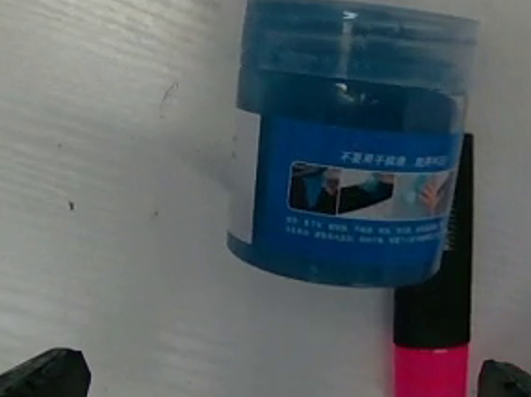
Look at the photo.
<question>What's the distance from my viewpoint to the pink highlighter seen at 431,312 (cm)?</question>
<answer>About 25.0 centimetres.</answer>
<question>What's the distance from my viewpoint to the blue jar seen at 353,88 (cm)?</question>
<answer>About 17.8 centimetres.</answer>
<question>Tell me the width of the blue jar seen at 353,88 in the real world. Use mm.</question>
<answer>About 60 millimetres.</answer>
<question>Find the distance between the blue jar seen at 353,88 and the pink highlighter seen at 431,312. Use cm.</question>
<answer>About 9.7 centimetres.</answer>
